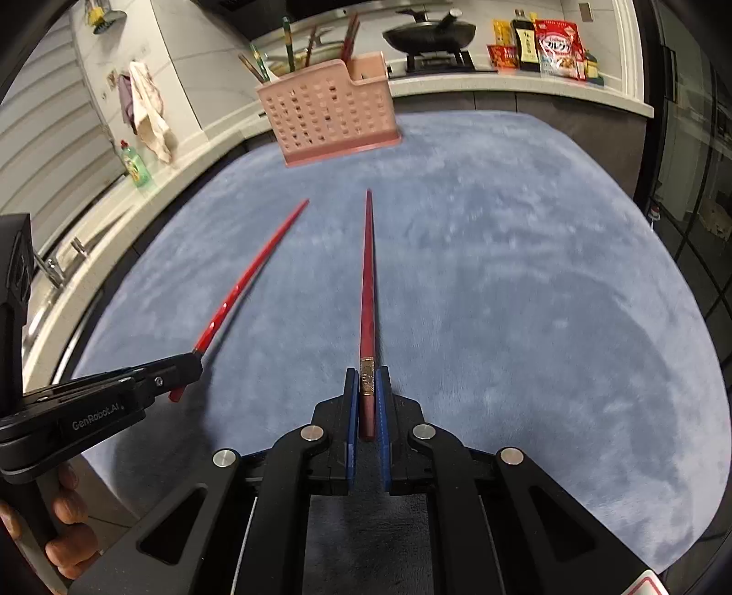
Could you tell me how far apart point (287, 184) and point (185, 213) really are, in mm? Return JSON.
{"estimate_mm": 228}
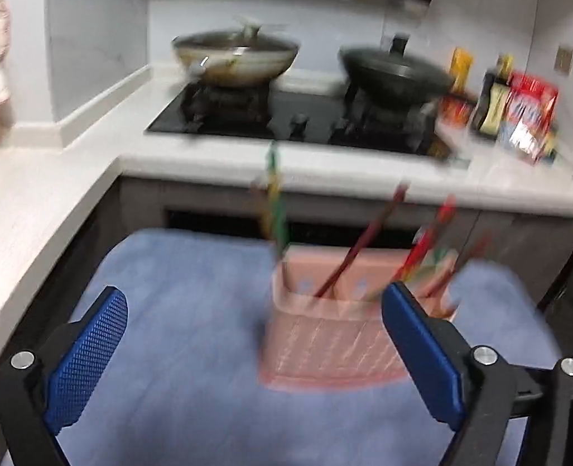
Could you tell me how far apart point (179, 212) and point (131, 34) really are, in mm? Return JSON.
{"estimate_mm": 591}
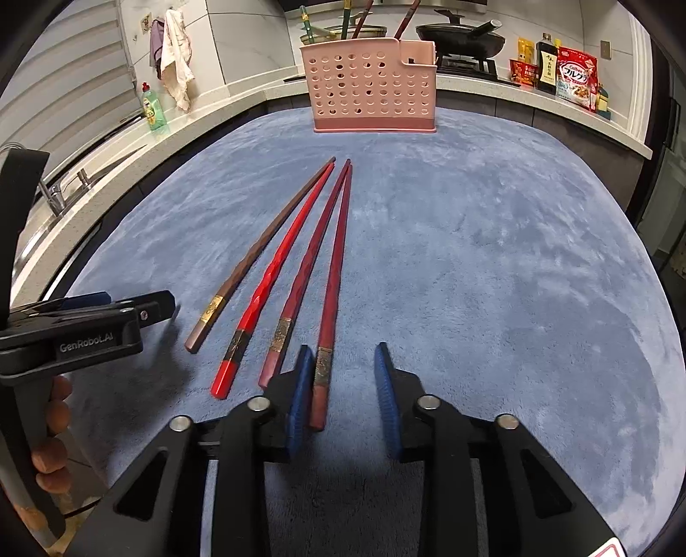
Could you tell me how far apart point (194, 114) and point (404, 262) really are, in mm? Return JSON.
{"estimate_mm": 978}
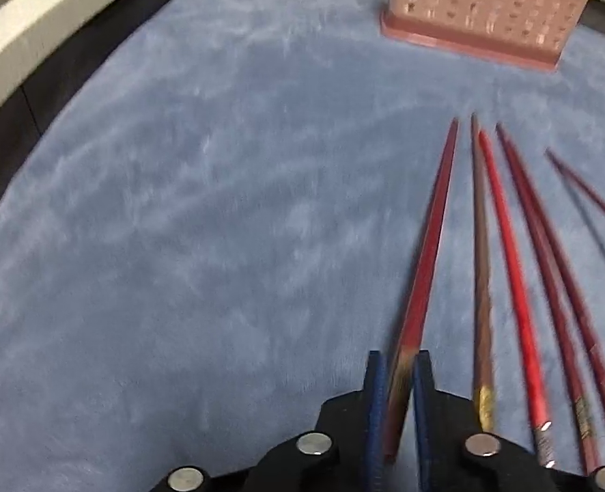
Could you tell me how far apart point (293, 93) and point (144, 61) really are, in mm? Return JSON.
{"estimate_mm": 138}
